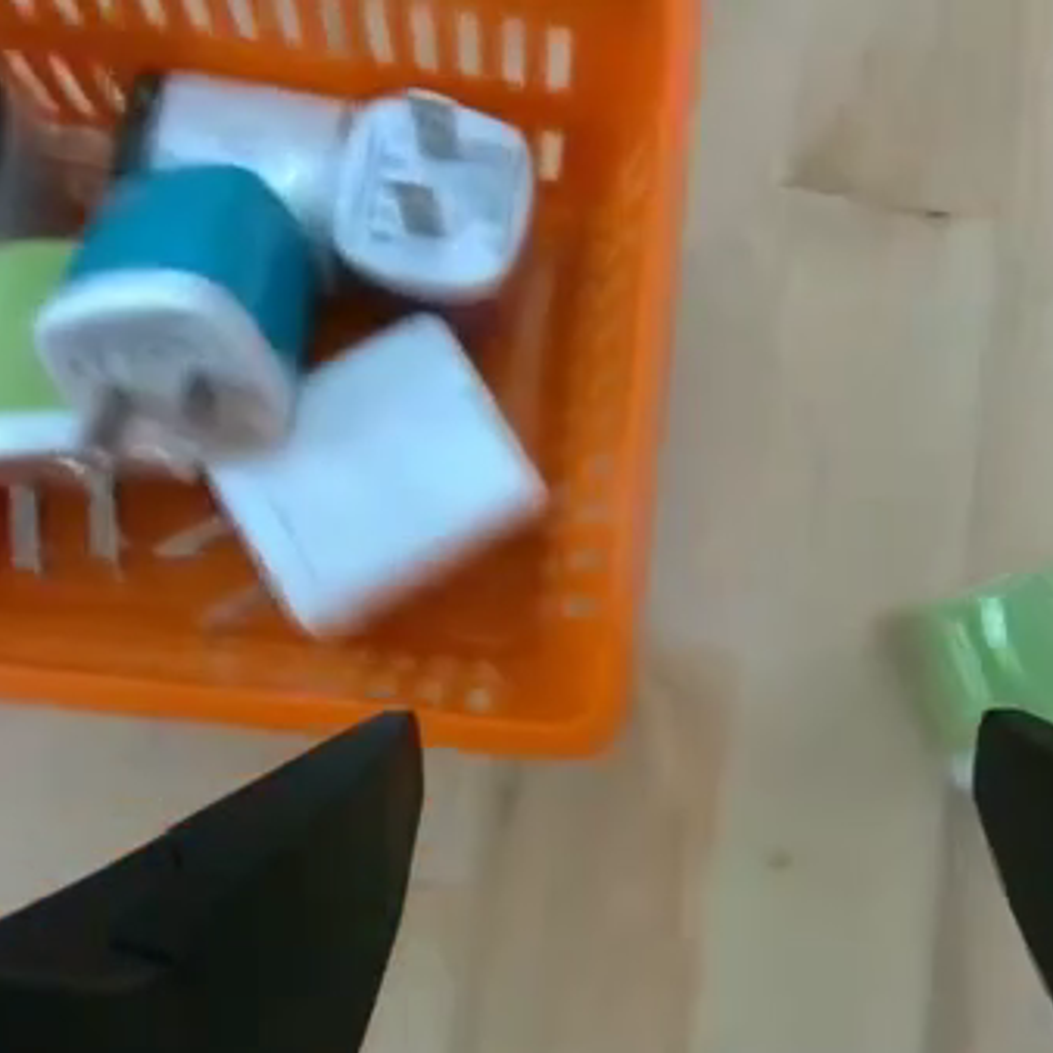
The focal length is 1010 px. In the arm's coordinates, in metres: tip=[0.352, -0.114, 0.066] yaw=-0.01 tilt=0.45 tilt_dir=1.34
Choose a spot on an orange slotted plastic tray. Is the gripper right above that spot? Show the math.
Orange slotted plastic tray: pixel (506, 652)
Where the gripper would land: (629, 712)
Offset right in the image ≈ -0.023 m
Offset up in the image ≈ 0.011 m
Image right, in the arm's axes = (cos(yaw), sin(yaw)) = (cos(-0.01), sin(-0.01)) = (1.000, -0.010)
Image up, in the arm's axes = (-sin(yaw), cos(yaw)) = (0.010, 1.000)
Move = offset right * image right + offset up * image up = -0.023 * (1.000, -0.010) + 0.011 * (0.010, 1.000) = (-0.023, 0.011) m
Goal = tip + move = (0.352, -0.114) + (-0.023, 0.011) = (0.329, -0.103) m
Length of the move = sqrt((-0.023)^2 + 0.011^2) = 0.025 m
Lined up (within 0.02 m)? 0.025 >= 0.02, so no
